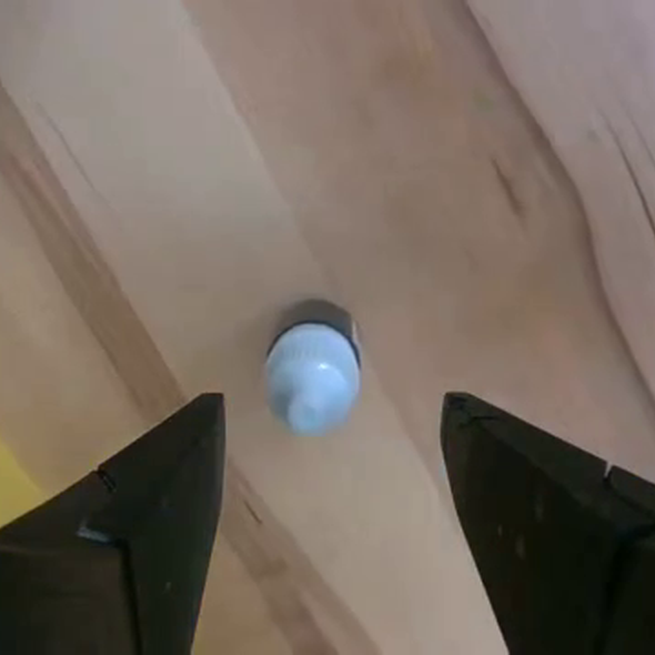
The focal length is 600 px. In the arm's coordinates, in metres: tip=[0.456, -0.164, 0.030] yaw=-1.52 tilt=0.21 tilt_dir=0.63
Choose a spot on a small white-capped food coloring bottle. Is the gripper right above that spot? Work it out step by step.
Small white-capped food coloring bottle: pixel (312, 370)
Where the gripper would land: (352, 378)
Error right in the picture ≈ -0.006 m
Error up in the picture ≈ 0.013 m
Picture right, in the arm's axes = (cos(yaw), sin(yaw)) = (cos(-1.52), sin(-1.52)) = (0.051, -0.999)
Picture up, in the arm's axes = (-sin(yaw), cos(yaw)) = (0.999, 0.051)
Move = error right × picture right + error up × picture up = -0.006 × (0.051, -0.999) + 0.013 × (0.999, 0.051) = (0.013, 0.007) m
Goal = tip + move = (0.456, -0.164) + (0.013, 0.007) = (0.469, -0.157) m
Length of the move = √(0.013² + 0.007²) = 0.015 m
Lined up (within 0.02 m)? 0.015 < 0.02, so yes
